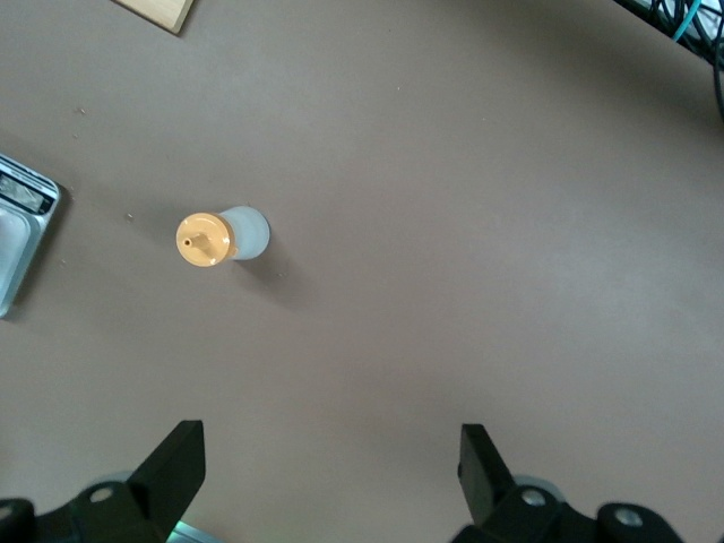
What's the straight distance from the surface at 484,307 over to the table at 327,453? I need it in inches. about 12.1 in
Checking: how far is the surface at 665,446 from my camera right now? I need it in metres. about 0.641 m
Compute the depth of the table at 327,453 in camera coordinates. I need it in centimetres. about 63.4 cm
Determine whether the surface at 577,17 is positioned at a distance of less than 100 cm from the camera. yes
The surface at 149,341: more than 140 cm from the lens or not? no
